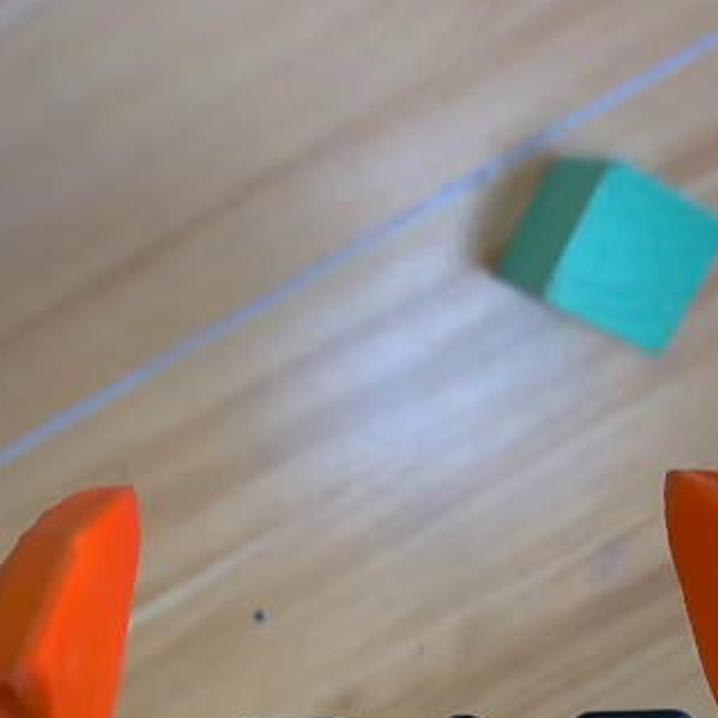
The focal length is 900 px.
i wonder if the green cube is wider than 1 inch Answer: Yes
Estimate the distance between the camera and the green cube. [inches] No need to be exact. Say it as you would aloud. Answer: Nine inches
